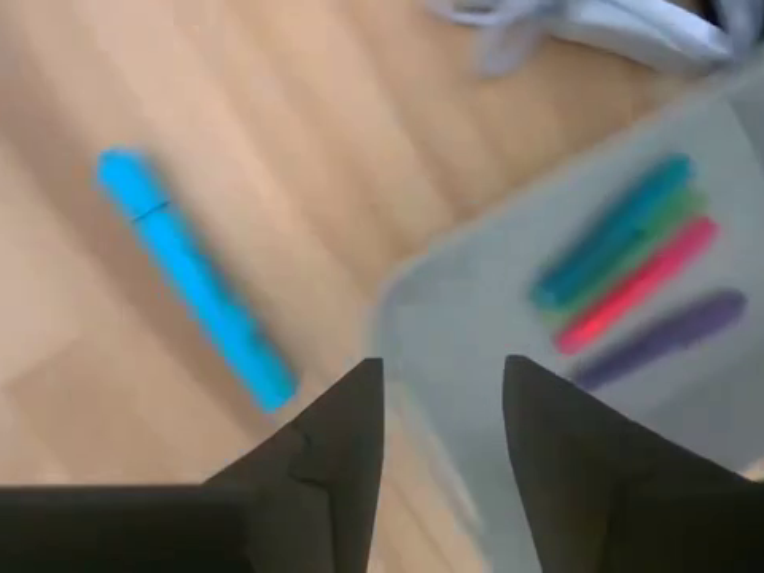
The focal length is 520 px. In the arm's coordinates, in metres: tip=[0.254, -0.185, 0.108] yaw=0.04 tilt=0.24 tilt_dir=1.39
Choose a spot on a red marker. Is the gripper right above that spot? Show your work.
Red marker: at (669, 261)
Where the gripper would land: (408, 296)
Offset right in the picture ≈ 0.118 m
Offset up in the picture ≈ 0.016 m
Picture right, in the arm's axes = (cos(yaw), sin(yaw)) = (cos(0.04), sin(0.04)) = (0.999, 0.040)
Picture up, in the arm's axes = (-sin(yaw), cos(yaw)) = (-0.040, 0.999)
Move = offset right × picture right + offset up × picture up = 0.118 × (0.999, 0.040) + 0.016 × (-0.040, 0.999) = (0.117, 0.021) m
Target = tip + move = (0.254, -0.185) + (0.117, 0.021) = (0.371, -0.164) m
Distance to move = √(0.117² + 0.021²) = 0.119 m
Lined up (within 0.02 m)? 0.119 ≥ 0.02, so no
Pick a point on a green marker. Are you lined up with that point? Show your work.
Green marker: at (686, 206)
Where the gripper would land: (408, 296)
Offset right in the picture ≈ 0.125 m
Offset up in the picture ≈ 0.041 m
Picture right, in the arm's axes = (cos(yaw), sin(yaw)) = (cos(0.04), sin(0.04)) = (0.999, 0.040)
Picture up, in the arm's axes = (-sin(yaw), cos(yaw)) = (-0.040, 0.999)
Move = offset right × picture right + offset up × picture up = 0.125 × (0.999, 0.040) + 0.041 × (-0.040, 0.999) = (0.123, 0.046) m
Target = tip + move = (0.254, -0.185) + (0.123, 0.046) = (0.377, -0.139) m
Distance to move = √(0.123² + 0.046²) = 0.131 m
Lined up (within 0.02 m)? 0.131 ≥ 0.02, so no
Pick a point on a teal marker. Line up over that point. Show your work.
Teal marker: at (128, 180)
Where the gripper would land: (408, 296)
Offset right in the picture ≈ -0.112 m
Offset up in the picture ≈ 0.050 m
Picture right, in the arm's axes = (cos(yaw), sin(yaw)) = (cos(0.04), sin(0.04)) = (0.999, 0.040)
Picture up, in the arm's axes = (-sin(yaw), cos(yaw)) = (-0.040, 0.999)
Move = offset right × picture right + offset up × picture up = -0.112 × (0.999, 0.040) + 0.050 × (-0.040, 0.999) = (-0.114, 0.045) m
Target = tip + move = (0.254, -0.185) + (-0.114, 0.045) = (0.140, -0.140) m
Distance to move = √((-0.114)² + 0.045²) = 0.123 m
Lined up already (within 0.02 m)? 0.123 ≥ 0.02, so no
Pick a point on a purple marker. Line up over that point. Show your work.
Purple marker: at (712, 312)
Where the gripper would land: (408, 296)
Offset right in the picture ≈ 0.143 m
Offset up in the picture ≈ -0.009 m
Picture right, in the arm's axes = (cos(yaw), sin(yaw)) = (cos(0.04), sin(0.04)) = (0.999, 0.040)
Picture up, in the arm's axes = (-sin(yaw), cos(yaw)) = (-0.040, 0.999)
Move = offset right × picture right + offset up × picture up = 0.143 × (0.999, 0.040) + (-0.009) × (-0.040, 0.999) = (0.143, -0.003) m
Target = tip + move = (0.254, -0.185) + (0.143, -0.003) = (0.397, -0.188) m
Distance to move = √(0.143² + (-0.003)²) = 0.143 m
Lined up already (within 0.02 m)? 0.143 ≥ 0.02, so no
